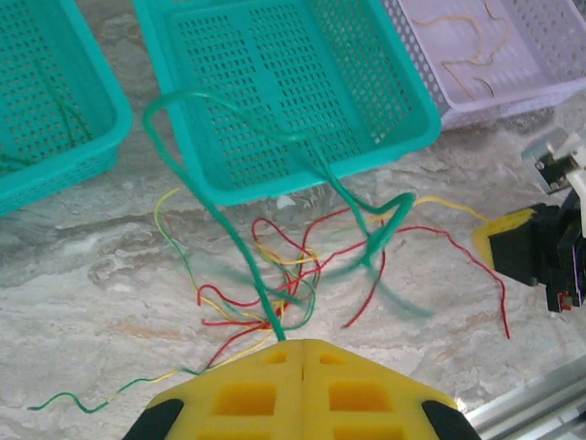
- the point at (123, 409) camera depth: 36.7 centimeters
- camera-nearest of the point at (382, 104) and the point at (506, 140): the point at (382, 104)
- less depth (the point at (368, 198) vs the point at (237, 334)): the point at (237, 334)
